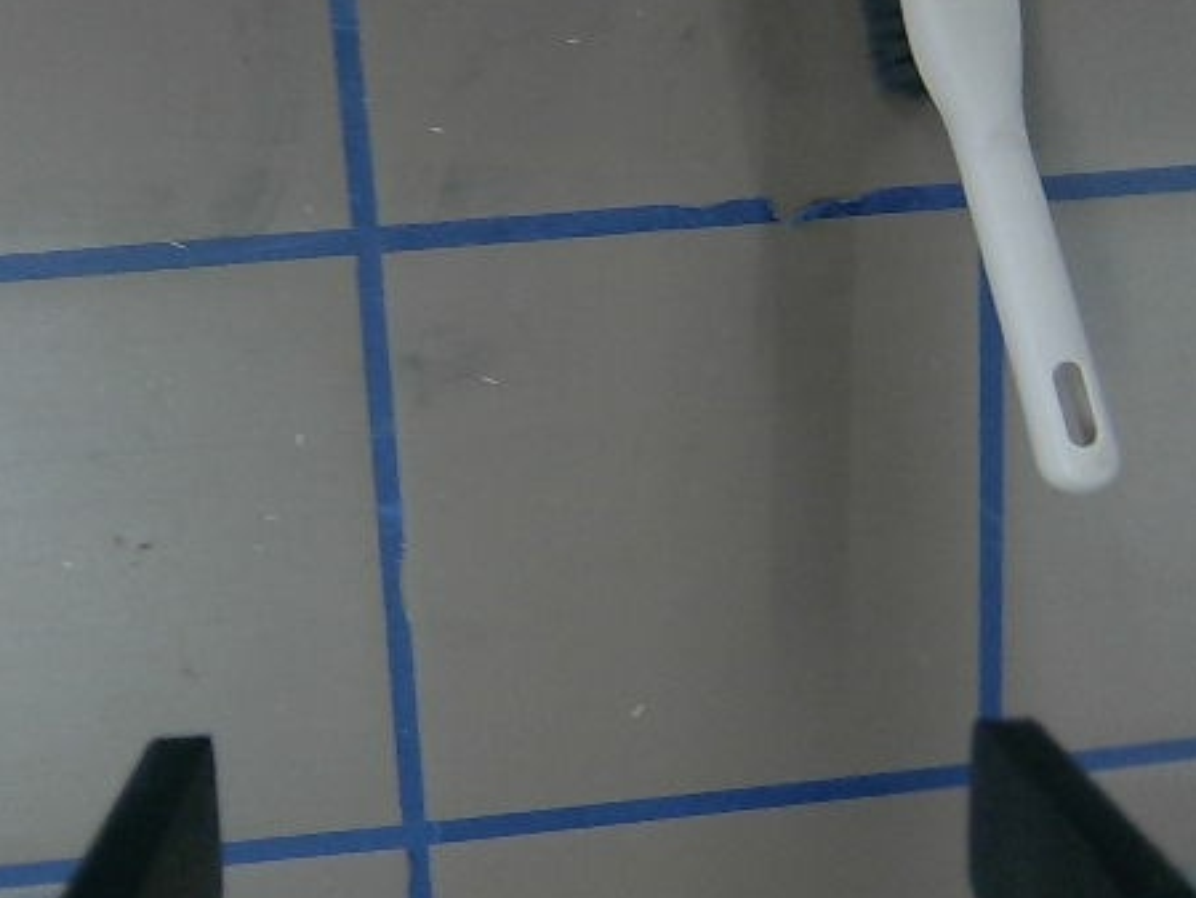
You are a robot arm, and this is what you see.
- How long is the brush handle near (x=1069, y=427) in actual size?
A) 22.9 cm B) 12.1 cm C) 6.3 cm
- B
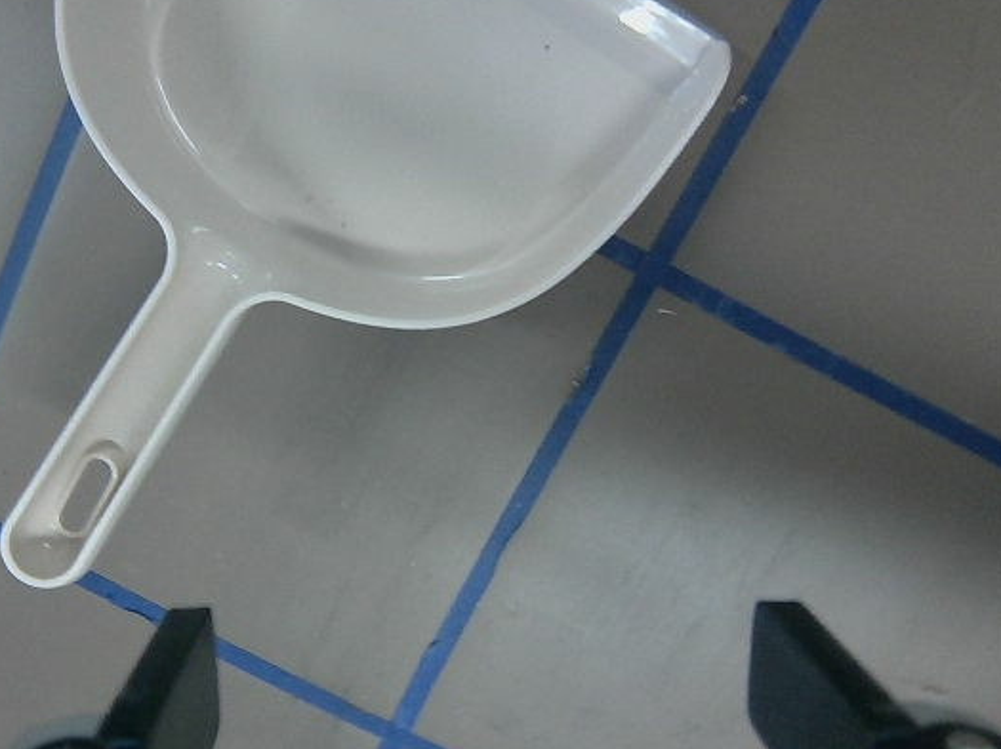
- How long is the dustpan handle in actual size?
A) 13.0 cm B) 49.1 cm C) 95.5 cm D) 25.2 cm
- A
